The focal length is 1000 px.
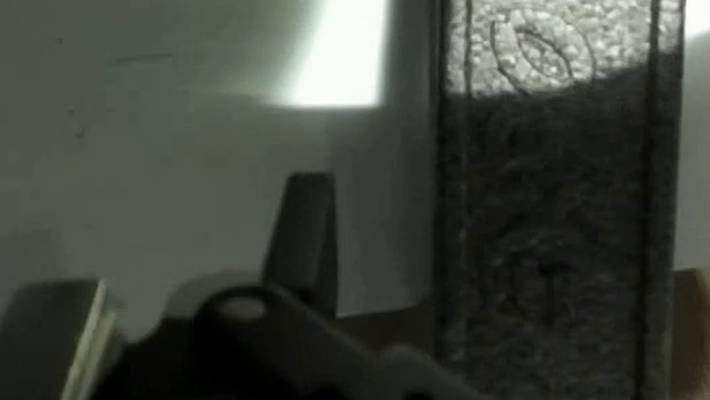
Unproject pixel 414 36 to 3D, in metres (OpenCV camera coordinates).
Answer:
(0.014, -0.040, 0.240)

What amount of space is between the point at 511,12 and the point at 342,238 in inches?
2.97

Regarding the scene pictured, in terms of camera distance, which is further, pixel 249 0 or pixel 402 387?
pixel 249 0

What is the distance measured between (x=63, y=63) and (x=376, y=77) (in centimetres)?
7.8

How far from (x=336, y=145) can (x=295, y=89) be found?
1.7 centimetres

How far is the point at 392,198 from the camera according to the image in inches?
10.00

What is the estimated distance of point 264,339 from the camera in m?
0.109

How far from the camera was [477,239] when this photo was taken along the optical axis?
22.6 cm

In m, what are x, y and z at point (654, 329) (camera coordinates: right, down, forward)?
(0.068, 0.030, 0.227)

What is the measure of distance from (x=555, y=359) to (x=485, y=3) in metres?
0.084

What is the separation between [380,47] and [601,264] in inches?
2.90

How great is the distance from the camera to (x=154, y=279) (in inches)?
10.49

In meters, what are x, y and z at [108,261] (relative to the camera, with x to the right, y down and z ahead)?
(-0.063, 0.015, 0.267)

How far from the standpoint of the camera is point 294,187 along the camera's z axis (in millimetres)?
147

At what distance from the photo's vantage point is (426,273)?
25.9cm

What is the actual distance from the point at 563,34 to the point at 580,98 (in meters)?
0.015

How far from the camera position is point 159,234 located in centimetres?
26.3

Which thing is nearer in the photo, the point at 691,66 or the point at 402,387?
the point at 402,387

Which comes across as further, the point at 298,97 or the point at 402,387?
the point at 298,97

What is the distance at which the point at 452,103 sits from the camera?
219 millimetres

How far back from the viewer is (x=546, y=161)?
219 millimetres
